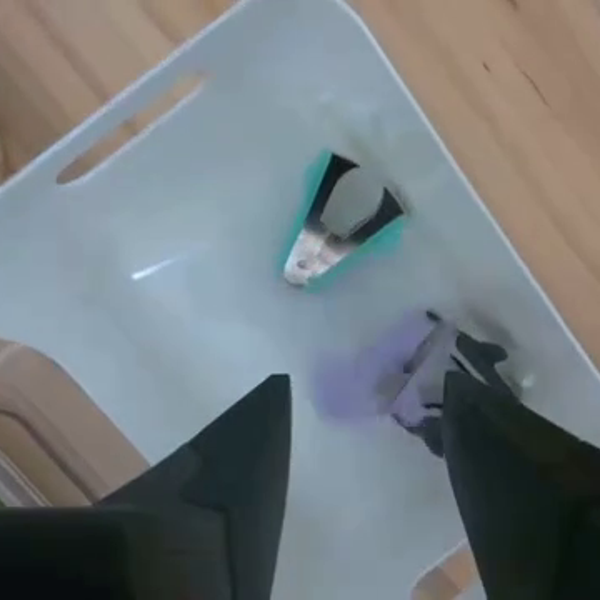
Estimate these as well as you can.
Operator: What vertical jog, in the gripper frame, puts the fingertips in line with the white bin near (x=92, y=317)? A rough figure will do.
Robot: You'd move 22 millimetres down.
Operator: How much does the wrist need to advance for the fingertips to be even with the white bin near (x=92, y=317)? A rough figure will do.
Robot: Around 97 millimetres to go.
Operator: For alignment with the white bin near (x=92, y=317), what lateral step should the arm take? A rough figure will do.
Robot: Close to 98 millimetres to the left.
